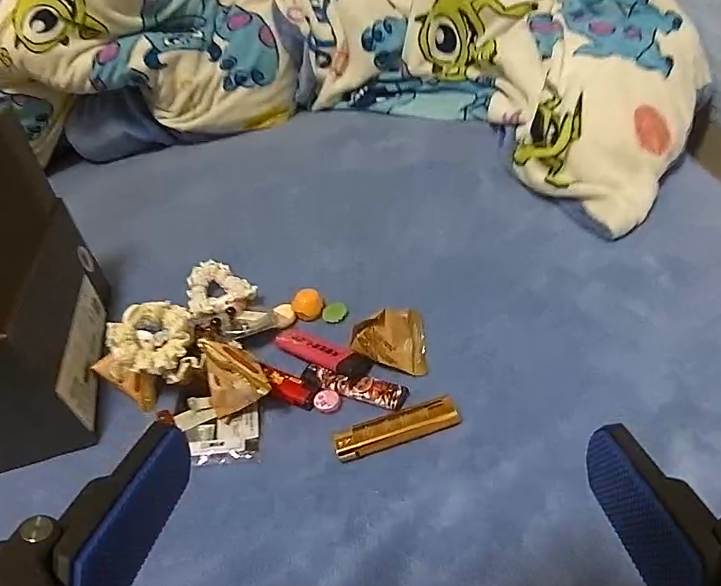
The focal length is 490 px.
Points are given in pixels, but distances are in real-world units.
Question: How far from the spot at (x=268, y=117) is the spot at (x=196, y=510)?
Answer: 60.6 cm

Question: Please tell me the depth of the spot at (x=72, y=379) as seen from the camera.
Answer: 32.7 cm

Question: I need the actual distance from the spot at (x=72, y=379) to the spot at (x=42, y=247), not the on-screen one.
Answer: 10.9 cm

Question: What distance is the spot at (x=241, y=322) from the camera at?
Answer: 38.0 cm

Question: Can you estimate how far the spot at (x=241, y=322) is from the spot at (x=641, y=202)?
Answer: 37.2 cm

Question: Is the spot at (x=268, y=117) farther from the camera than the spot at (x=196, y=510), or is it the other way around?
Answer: the spot at (x=268, y=117)

